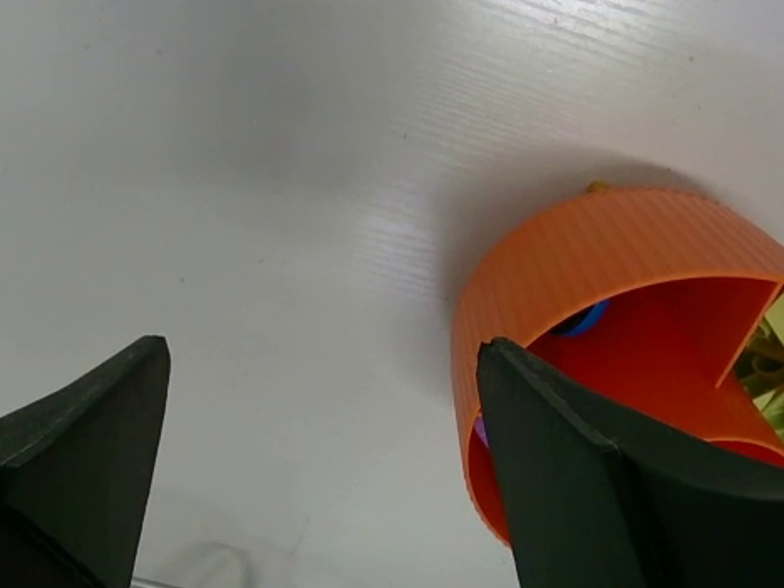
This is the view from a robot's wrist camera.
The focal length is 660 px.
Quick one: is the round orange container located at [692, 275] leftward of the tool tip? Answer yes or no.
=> no
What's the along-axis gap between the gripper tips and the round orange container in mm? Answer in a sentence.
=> It's 42 millimetres.
